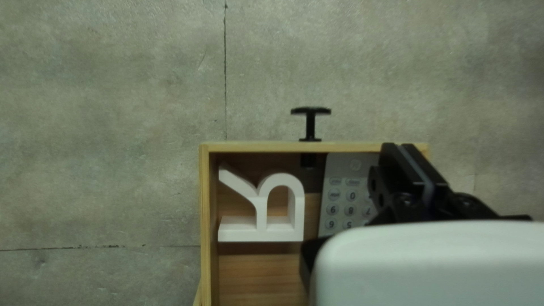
Looking at this photo, would you say the spot at (x=332, y=78) is nearer to the camera than the spot at (x=388, y=170)? (Y/N)
Answer: N
What is the distance between the camera and the spot at (x=311, y=70)? Answer in inches. Digits only.
Answer: 13.7
What's the z-distance of the spot at (x=361, y=126) from the camera? Answer in inches. Digits only.
Answer: 14.2
How far away from the viewer does the spot at (x=173, y=255) sit? Answer in inches. Digits only.
Answer: 14.1
For the spot at (x=263, y=146) and the spot at (x=492, y=36), whose distance to the camera is larger?
Answer: spot at (x=492, y=36)
What is the direct line distance between the spot at (x=492, y=36) and the spot at (x=388, y=170)? Answer in inches. Digits only.
Answer: 13.7
